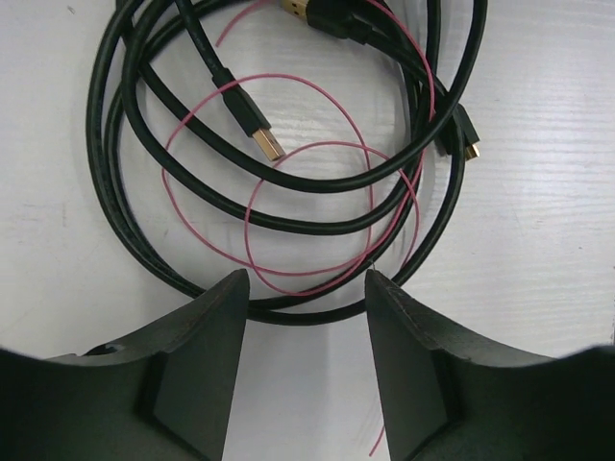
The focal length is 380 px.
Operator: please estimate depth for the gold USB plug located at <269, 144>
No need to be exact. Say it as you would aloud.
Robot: fourteen centimetres
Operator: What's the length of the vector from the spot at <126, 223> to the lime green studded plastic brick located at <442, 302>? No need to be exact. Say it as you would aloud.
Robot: not in the image
